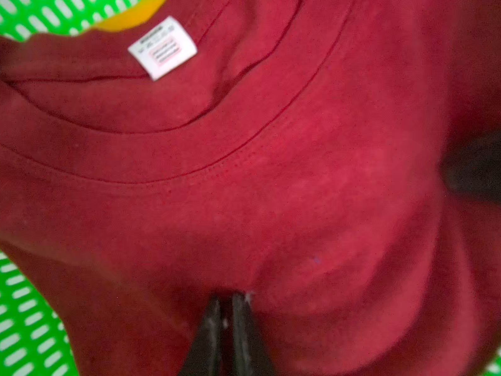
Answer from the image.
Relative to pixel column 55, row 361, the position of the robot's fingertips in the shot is higher.
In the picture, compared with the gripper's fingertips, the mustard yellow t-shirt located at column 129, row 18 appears higher.
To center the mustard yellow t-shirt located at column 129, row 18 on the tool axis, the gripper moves 0.052m left and 0.111m up.
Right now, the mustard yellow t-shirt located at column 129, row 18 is 0.143m from the gripper tips.
